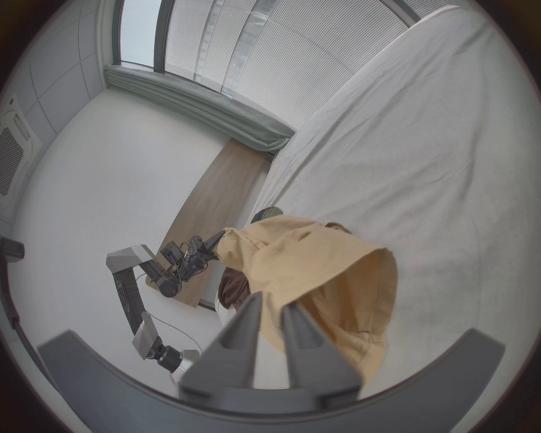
As far as I can tell, the spot at pixel 315,143 is 61 centimetres from the camera.
In camera coordinates, the spot at pixel 386,152 has a depth of 23 centimetres.
The estimated depth of the spot at pixel 300,94 from the camera is 94 centimetres.
Of the spot at pixel 198,286 and the spot at pixel 264,144, the one in front from the camera's view is the spot at pixel 198,286.
Looking at the spot at pixel 234,126 and the spot at pixel 214,298, the one further back is the spot at pixel 234,126.
The real-world distance between the spot at pixel 198,286 and the spot at pixel 264,144 is approximately 126 centimetres.
